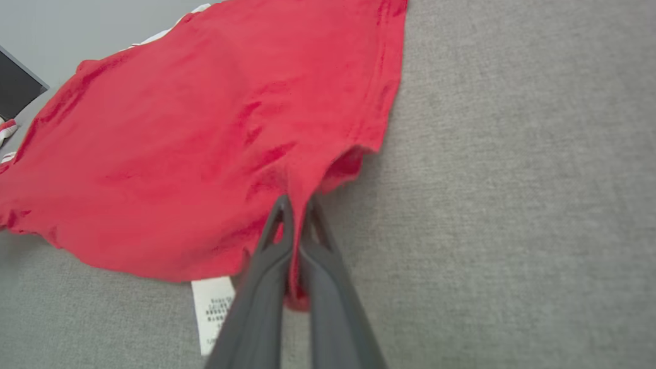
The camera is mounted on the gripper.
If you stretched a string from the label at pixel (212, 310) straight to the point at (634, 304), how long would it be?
Around 6.5 inches.
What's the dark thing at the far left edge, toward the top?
a black flat panel with a light edge
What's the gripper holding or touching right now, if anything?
It's pinching the edge of a piece of red fabric.
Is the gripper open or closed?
It's closed, with the fingertips together.
